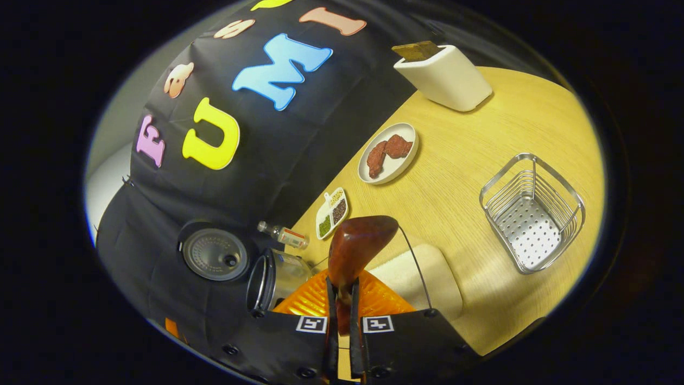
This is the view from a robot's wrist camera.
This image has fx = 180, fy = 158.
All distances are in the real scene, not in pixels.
Query: What distance is there between pixel (450, 92) and pixel (426, 144)? Use a full sentence.
Result: Pixel (426, 144) lies at a distance from pixel (450, 92) of about 0.164 metres.
Query: Please identify which of pixel (288, 141) and pixel (426, 144) is nearest the camera. Use a full sentence.
Result: Measured from the camera, the closer of pixel (288, 141) and pixel (426, 144) is pixel (426, 144).
Query: Could you check which is nearer to the camera, pixel (371, 120) or pixel (450, 92)? Use a full sentence.
Result: Of pixel (371, 120) and pixel (450, 92), the one in front from the camera's view is pixel (450, 92).
Query: Checking: how far is pixel (343, 183) from my camera right now? Use a full sentence.
Result: Pixel (343, 183) sits 0.644 metres from the camera.
Query: Give an estimate of the distance between pixel (371, 120) and pixel (341, 131). Use a full sentence.
Result: The 3D distance between pixel (371, 120) and pixel (341, 131) comes to 0.139 metres.
Query: Which has more distance from the camera: pixel (341, 131) or pixel (375, 320)? Use a full sentence.
Result: Of the two, pixel (375, 320) and pixel (341, 131), the farther is pixel (341, 131).
